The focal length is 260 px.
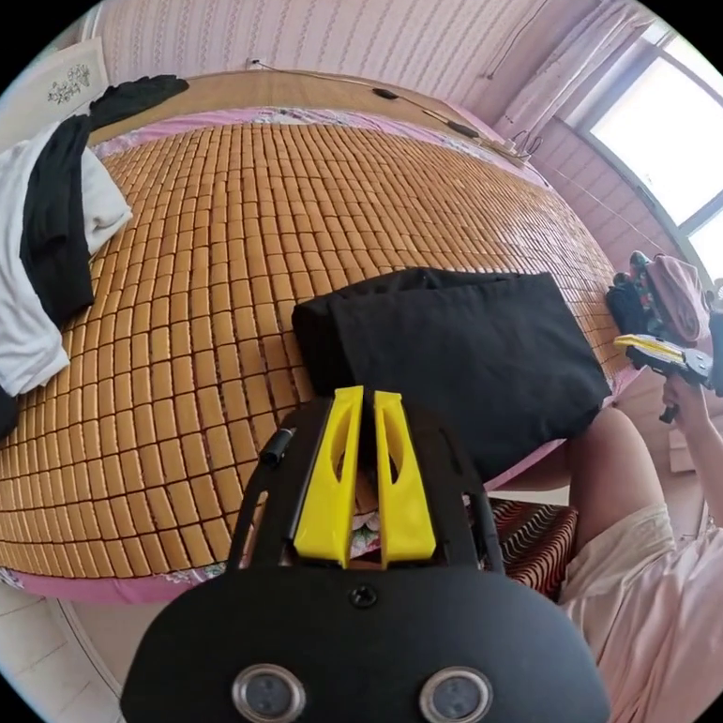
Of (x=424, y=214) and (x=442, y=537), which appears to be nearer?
(x=442, y=537)

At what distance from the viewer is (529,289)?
44.0 centimetres

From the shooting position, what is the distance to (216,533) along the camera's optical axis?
19.9cm

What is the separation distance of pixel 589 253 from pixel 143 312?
1366mm

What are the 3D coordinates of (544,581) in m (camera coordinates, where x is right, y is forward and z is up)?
(0.269, 0.242, -0.318)

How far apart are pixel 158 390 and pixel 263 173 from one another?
0.43 m

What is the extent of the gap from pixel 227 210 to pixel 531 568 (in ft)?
2.34

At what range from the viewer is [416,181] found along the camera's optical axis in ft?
1.81

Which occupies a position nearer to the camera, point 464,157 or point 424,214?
point 424,214

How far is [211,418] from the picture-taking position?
0.24 meters

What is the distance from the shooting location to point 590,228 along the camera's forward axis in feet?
4.10

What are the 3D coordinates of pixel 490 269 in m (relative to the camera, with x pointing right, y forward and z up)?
(0.259, 0.484, 0.191)

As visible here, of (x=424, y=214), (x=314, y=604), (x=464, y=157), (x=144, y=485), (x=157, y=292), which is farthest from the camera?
(x=464, y=157)

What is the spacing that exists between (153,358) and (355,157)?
1.960 feet

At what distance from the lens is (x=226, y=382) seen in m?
0.26

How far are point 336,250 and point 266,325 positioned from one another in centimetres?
16.6

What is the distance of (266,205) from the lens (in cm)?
38.2

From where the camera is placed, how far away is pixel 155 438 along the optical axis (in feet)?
0.70

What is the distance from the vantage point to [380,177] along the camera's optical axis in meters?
0.51

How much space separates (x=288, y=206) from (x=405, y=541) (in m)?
0.47

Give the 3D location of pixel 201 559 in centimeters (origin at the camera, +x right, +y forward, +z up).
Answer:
(-16.0, 18.3, -18.5)

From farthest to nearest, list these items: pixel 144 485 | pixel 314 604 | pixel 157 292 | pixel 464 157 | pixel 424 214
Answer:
pixel 464 157, pixel 424 214, pixel 157 292, pixel 144 485, pixel 314 604

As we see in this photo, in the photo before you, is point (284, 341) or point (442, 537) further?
point (284, 341)
